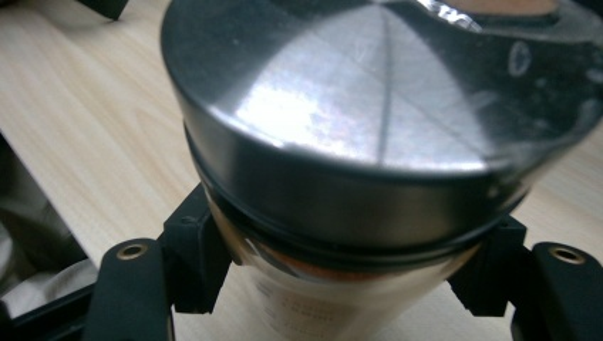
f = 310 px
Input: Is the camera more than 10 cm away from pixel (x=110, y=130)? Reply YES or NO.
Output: YES
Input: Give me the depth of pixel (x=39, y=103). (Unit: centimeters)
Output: 23.0 cm
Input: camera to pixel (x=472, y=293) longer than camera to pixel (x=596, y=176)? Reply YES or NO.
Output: NO
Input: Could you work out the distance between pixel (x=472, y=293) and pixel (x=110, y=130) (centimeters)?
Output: 23.5 cm
